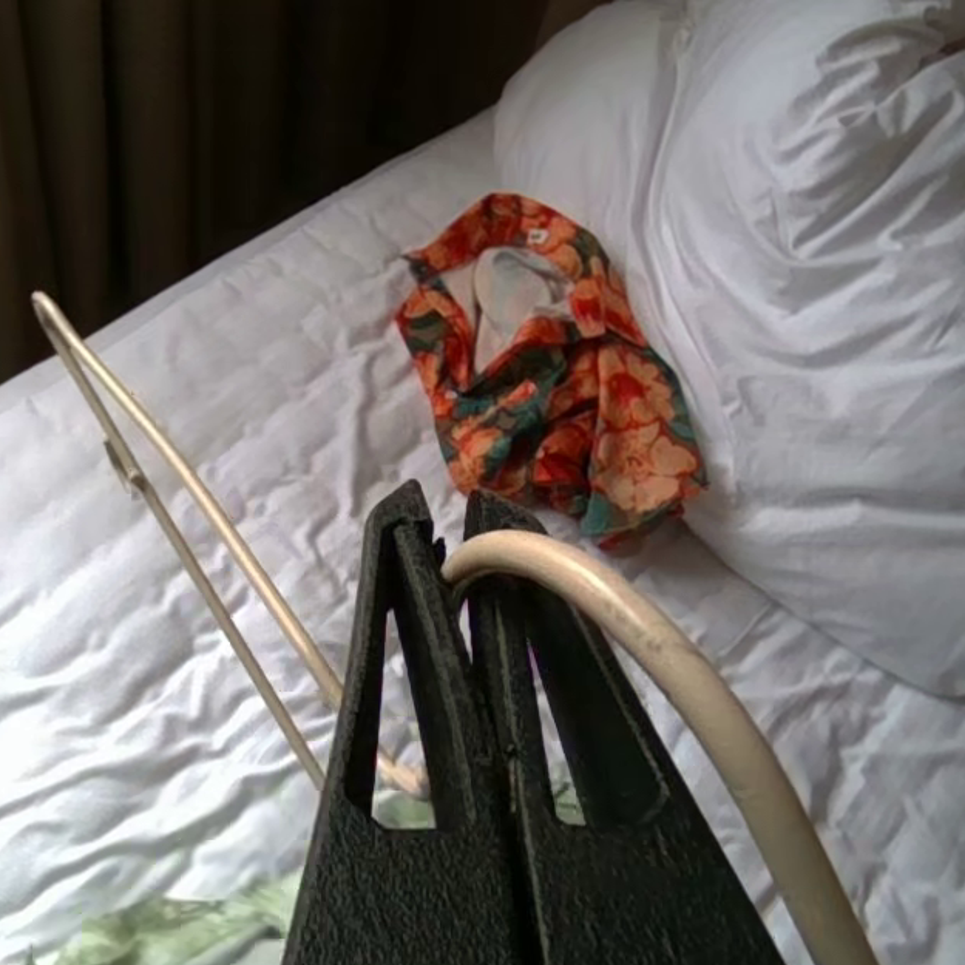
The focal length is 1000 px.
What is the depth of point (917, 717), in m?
0.897
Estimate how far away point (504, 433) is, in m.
0.941
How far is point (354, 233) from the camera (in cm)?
116.5
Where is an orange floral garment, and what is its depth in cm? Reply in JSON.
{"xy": [559, 422], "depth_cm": 92.9}
